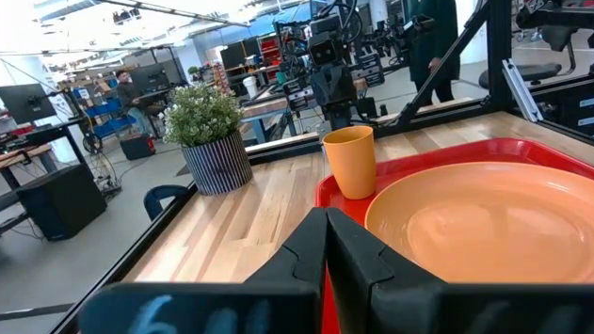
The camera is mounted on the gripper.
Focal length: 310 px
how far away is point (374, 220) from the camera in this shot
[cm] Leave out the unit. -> 39.8
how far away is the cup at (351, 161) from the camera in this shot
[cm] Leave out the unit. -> 45.4
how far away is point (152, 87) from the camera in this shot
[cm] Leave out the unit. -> 481.9
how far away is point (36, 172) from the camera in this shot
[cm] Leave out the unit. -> 355.9
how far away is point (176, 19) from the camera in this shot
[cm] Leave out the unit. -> 468.8
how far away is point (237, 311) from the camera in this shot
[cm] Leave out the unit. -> 3.5
